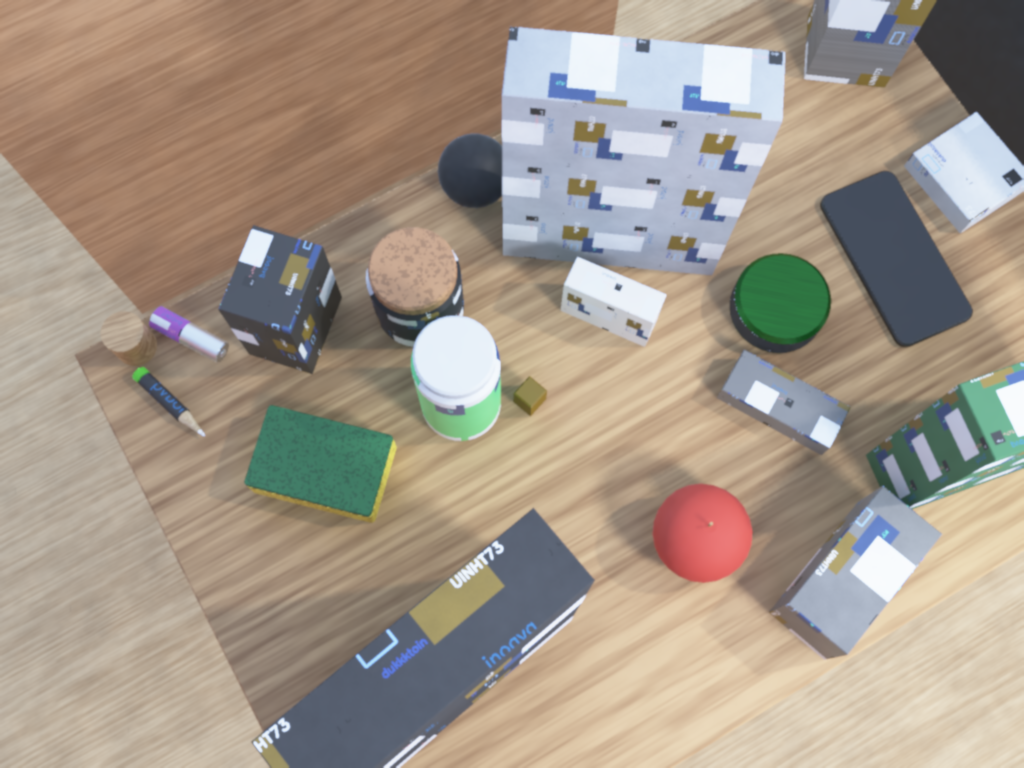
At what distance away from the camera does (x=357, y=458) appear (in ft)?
3.325

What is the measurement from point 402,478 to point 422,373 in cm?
15.8

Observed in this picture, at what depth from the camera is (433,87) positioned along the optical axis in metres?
1.752

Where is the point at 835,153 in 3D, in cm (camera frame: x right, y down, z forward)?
(30.4, -21.6, 113.3)

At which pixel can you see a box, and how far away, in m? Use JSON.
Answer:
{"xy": [967, 172], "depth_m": 1.098}

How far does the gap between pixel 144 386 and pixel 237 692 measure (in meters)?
0.818

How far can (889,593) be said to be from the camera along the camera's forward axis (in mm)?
949

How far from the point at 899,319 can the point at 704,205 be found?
0.799 feet

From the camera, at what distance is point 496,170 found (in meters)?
1.064

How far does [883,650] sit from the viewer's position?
5.776 feet

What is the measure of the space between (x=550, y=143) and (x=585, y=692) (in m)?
0.447

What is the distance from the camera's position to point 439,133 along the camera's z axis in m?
1.889

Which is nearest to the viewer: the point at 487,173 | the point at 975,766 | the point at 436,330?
the point at 436,330

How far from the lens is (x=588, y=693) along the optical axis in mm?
998

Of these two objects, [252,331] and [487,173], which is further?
[487,173]

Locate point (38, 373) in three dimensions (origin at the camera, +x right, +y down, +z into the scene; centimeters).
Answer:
(-73.4, -1.6, 187.0)

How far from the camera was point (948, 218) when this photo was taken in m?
1.113

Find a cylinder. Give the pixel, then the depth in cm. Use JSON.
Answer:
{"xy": [128, 338], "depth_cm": 103.5}

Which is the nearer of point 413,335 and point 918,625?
point 413,335
